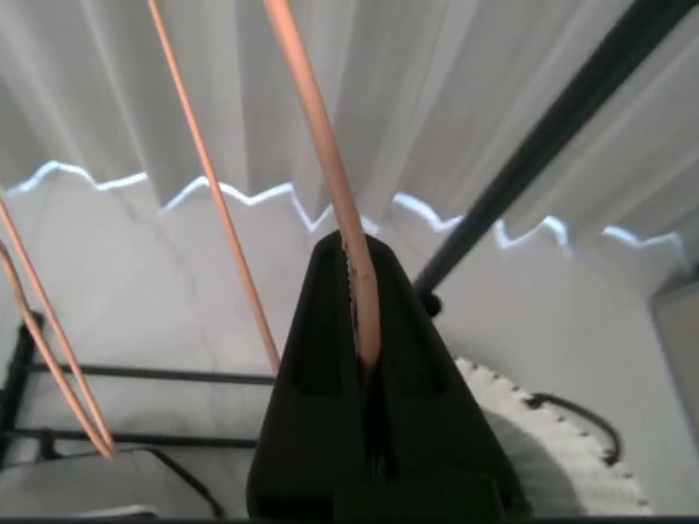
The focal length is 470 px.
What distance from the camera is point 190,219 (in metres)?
1.23

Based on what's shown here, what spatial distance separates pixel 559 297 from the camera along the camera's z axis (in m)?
1.35

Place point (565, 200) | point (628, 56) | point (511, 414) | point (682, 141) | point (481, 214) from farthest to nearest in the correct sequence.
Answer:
1. point (565, 200)
2. point (682, 141)
3. point (511, 414)
4. point (481, 214)
5. point (628, 56)

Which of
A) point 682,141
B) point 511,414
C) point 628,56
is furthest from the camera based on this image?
point 682,141

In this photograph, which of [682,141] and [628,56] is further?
[682,141]

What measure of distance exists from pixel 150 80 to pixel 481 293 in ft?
3.18

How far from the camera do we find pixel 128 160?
1.18 meters

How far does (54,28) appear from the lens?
80.9 cm

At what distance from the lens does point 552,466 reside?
841mm

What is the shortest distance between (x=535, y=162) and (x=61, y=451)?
1.09m

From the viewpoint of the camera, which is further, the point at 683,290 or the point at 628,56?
the point at 683,290

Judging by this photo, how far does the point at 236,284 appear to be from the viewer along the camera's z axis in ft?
3.90

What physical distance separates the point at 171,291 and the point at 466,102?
0.81 meters

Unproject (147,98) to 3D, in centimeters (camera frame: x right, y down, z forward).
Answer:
(-42.3, -34.4, 94.2)

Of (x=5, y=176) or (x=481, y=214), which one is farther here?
(x=5, y=176)

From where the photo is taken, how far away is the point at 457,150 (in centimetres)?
111.3

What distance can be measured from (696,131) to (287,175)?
92.3cm

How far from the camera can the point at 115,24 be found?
783 millimetres

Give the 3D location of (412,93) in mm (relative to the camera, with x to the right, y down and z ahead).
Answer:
(121, -333, 938)

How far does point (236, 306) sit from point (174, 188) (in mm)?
363

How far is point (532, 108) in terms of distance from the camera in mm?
984

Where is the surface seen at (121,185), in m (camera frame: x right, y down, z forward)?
(-0.626, -0.211, 1.229)

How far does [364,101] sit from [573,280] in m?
0.82
